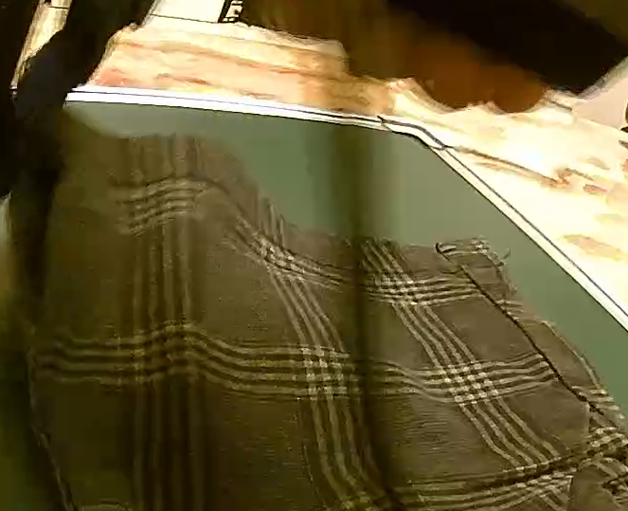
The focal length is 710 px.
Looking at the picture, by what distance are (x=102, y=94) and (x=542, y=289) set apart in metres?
0.294

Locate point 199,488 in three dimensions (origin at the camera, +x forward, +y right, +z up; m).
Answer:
(0.157, -0.028, -0.054)

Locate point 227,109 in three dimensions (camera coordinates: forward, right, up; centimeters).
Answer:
(46.8, -5.8, 10.0)

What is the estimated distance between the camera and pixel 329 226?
35.2 centimetres

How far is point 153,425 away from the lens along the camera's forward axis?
166mm

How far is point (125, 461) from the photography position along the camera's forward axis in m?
0.160

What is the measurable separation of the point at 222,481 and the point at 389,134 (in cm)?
39.3

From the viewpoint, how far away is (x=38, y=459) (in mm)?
179

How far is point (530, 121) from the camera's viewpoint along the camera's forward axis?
791 mm

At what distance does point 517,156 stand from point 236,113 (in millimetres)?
291

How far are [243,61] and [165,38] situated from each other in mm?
85

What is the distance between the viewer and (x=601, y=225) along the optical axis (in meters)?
0.539

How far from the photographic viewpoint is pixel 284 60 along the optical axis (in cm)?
68.7

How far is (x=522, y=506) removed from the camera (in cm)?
18.2

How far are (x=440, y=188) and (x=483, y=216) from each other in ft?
0.120

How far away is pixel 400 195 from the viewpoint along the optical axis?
16.42 inches

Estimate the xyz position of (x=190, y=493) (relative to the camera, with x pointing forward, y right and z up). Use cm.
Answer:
(15.6, -2.9, -5.4)
